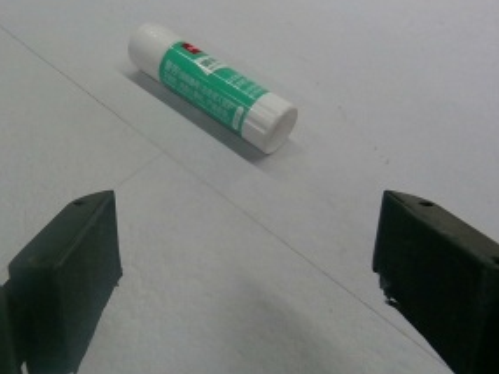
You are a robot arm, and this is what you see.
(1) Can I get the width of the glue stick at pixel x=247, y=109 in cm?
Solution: approximately 2.5 centimeters
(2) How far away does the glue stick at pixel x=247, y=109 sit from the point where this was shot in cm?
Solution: approximately 17.2 centimeters
